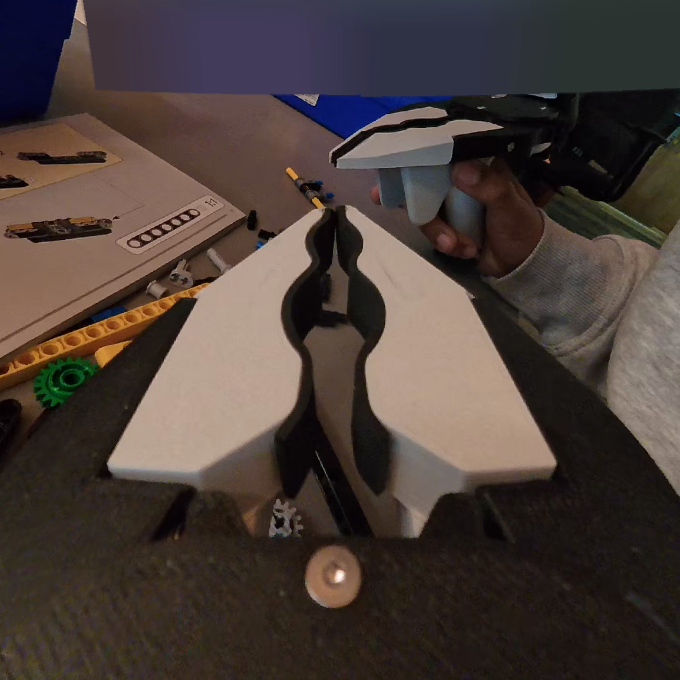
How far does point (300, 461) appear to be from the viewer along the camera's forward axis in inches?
3.20

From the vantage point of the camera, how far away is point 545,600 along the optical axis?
54mm

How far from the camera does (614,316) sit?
0.311m

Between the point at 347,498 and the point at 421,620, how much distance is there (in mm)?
139

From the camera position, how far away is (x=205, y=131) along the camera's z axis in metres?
0.346

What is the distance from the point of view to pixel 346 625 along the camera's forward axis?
5.3 centimetres

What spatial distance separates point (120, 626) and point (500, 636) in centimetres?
3.7

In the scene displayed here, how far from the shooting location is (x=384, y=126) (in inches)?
10.11

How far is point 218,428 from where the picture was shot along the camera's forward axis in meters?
0.074

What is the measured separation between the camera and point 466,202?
0.308 m

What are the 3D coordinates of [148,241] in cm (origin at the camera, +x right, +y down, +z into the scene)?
(-9.6, -5.2, 23.2)

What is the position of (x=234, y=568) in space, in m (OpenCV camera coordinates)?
(-0.011, 0.023, 0.056)

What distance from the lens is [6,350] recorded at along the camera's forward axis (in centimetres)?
16.2

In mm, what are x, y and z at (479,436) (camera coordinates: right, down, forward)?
(20, 13, 72)
